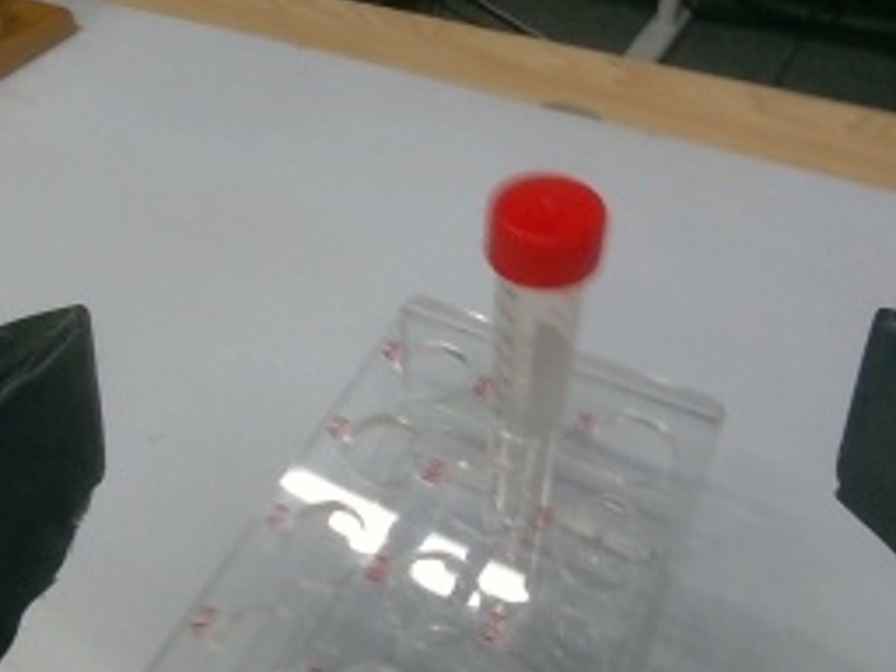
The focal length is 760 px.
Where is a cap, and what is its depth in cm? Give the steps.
Location: (547, 215)
Endpoints: (488, 231), (603, 231)
Apparent size = 603 − 488 = 115 px
Actual size ≈ 1.9 cm
Depth = focal length × actual size ÷ apparent size = 760 × 1.9 ÷ 115 = 12.6 cm
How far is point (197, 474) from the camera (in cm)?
24.5
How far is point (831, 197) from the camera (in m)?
0.320
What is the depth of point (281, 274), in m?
0.307
